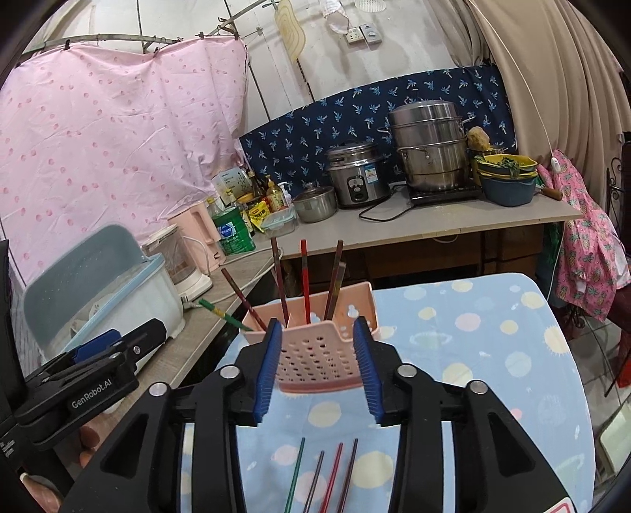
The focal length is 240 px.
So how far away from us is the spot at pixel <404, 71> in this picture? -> Somewhere near 0.889 meters.
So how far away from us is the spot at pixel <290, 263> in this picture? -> Somewhere near 0.959 meters.
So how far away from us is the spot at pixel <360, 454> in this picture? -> Somewhere near 0.241 meters.
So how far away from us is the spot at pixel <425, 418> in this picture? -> Somewhere near 0.056 meters.
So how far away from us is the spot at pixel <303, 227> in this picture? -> Somewhere near 0.994 meters.
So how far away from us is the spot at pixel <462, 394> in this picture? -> Somewhere near 0.066 meters.
